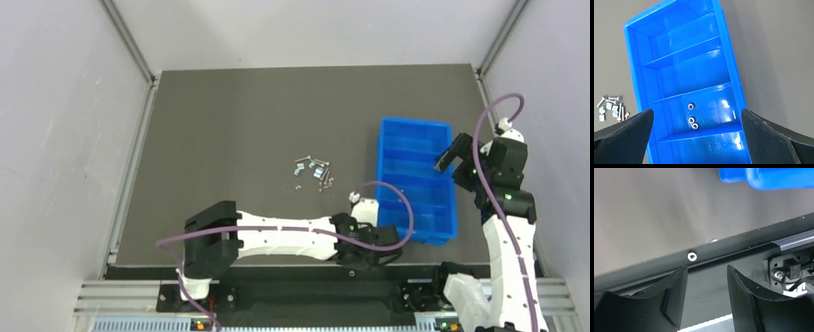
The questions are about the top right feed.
Is the gripper more to the left than the screws at [613, 101] is?
[A] No [B] Yes

[A] No

How much lateral travel brings the tool tip in line with the containers at [685, 75]?
[A] right: 3.0 cm [B] left: 3.0 cm

[B] left: 3.0 cm

Distance of the screws at [613, 101] from the lens?
[A] 42.5 cm [B] 77.5 cm [C] 23.3 cm

[A] 42.5 cm

How far does the hand have to reach forward to get level with the containers at [685, 75]?
[A] 105.8 cm [B] 57.1 cm [C] 30.8 cm [D] 16.6 cm

[D] 16.6 cm

